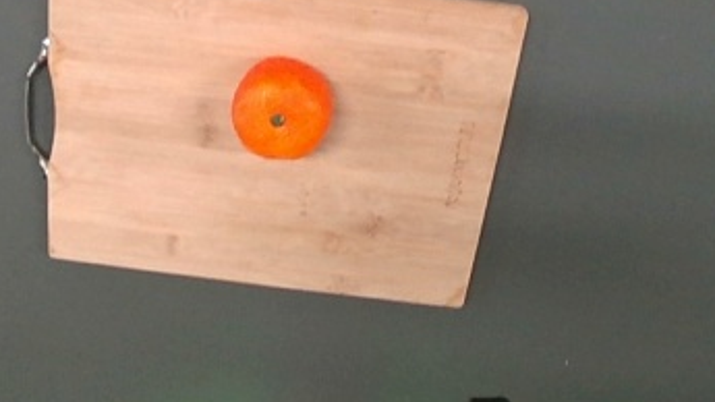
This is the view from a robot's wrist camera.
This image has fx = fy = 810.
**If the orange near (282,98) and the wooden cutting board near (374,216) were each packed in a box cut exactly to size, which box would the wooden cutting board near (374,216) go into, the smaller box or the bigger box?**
The bigger box.

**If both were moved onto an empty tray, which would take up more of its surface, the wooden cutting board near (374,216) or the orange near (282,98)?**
The wooden cutting board.

